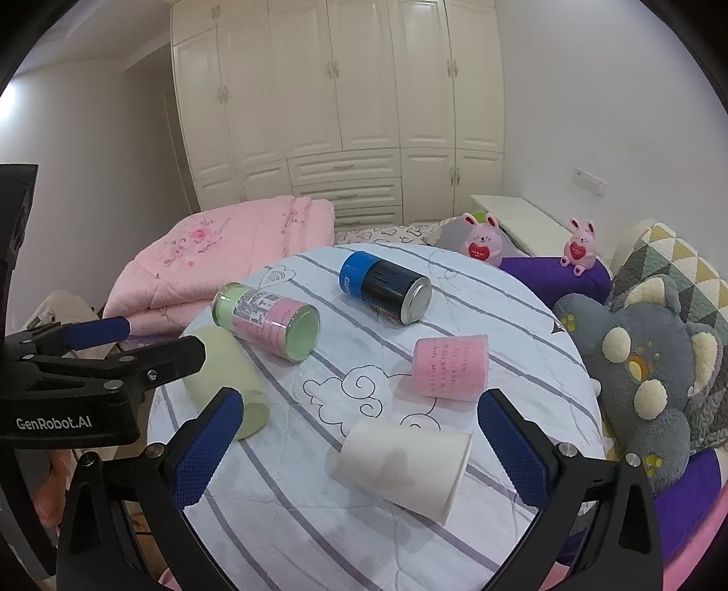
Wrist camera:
The estimate for the length of the blue-and-black can at (398, 292) is 12.2 cm.
A gripper closing on the blue-and-black can at (398, 292) needs an opening of about 6.1 cm.
The z-distance from the camera to the pink quilt at (160, 292) is 80.2 cm.
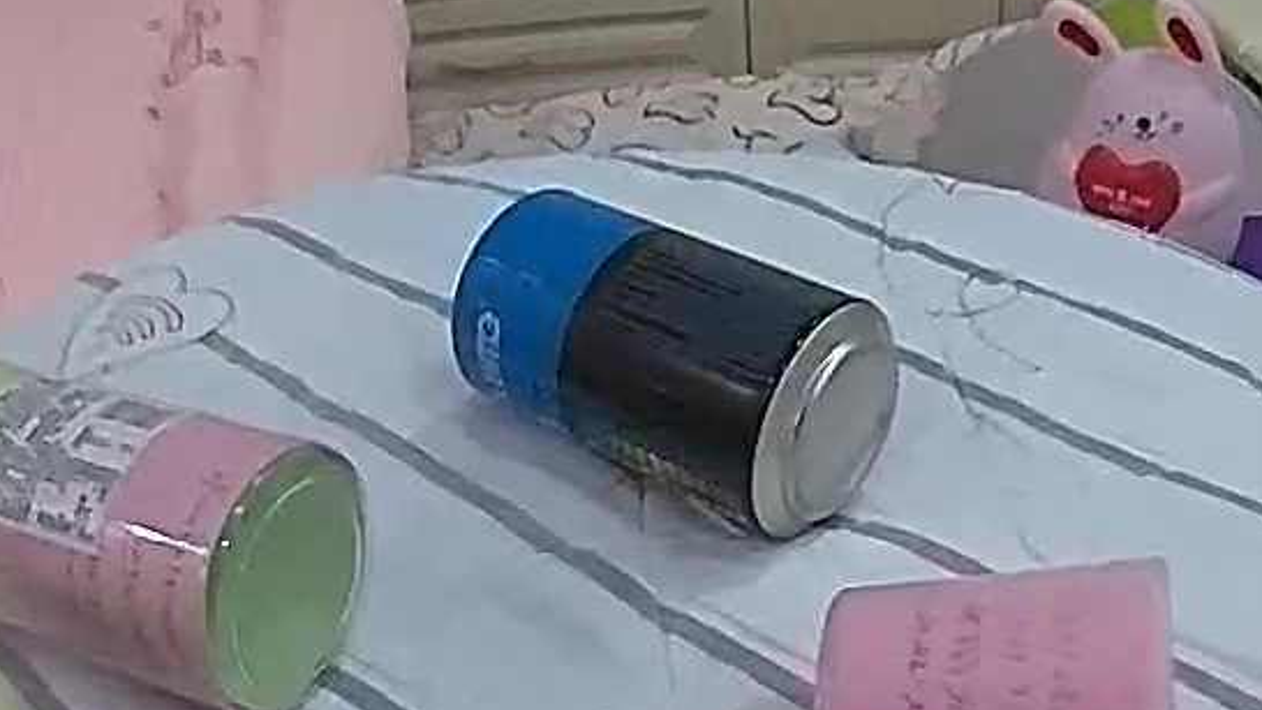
The estimate for the length of the blue-black can at (719, 378) is 12.2 cm.
A gripper closing on the blue-black can at (719, 378) needs an opening of about 6.2 cm.
The z-distance from the camera to the blue-black can at (719, 378) is 34.4 cm.
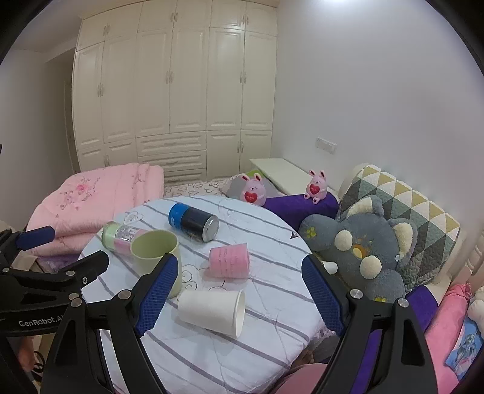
A gripper closing on the pink cup at (229, 262) needs an opening of about 6.8 cm.
The z-distance from the camera to the white paper cup at (215, 311) is 21.2 cm.
